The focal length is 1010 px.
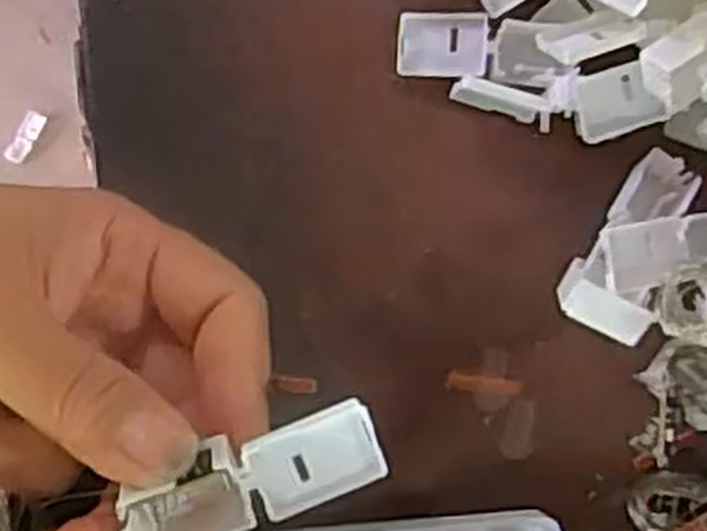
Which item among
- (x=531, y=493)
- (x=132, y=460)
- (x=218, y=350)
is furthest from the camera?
(x=531, y=493)

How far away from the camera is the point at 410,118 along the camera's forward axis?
1.039 feet

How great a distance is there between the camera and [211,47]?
1.028 ft

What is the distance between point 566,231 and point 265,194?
0.305ft

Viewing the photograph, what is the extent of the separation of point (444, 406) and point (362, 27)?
0.120m

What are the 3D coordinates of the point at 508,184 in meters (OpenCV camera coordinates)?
(0.048, -0.025, 0.315)

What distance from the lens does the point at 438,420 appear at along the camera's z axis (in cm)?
30.1

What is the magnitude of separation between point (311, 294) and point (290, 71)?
2.79 inches

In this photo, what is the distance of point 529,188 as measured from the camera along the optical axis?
316 mm

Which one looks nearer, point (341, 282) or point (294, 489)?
point (294, 489)

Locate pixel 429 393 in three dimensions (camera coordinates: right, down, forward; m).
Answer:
(0.022, 0.038, 0.302)

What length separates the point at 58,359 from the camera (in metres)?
0.212

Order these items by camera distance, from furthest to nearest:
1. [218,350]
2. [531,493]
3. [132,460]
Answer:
[531,493] → [218,350] → [132,460]

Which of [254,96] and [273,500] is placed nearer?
[273,500]

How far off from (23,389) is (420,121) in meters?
0.155

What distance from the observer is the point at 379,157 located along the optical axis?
12.36 inches

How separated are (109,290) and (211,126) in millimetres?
85

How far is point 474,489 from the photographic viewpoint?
296 millimetres

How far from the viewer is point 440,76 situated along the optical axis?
315 mm

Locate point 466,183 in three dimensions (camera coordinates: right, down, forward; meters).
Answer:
(0.035, -0.025, 0.314)

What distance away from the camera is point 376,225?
309 mm

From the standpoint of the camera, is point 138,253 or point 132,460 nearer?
point 132,460

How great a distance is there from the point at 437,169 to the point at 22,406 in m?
0.152
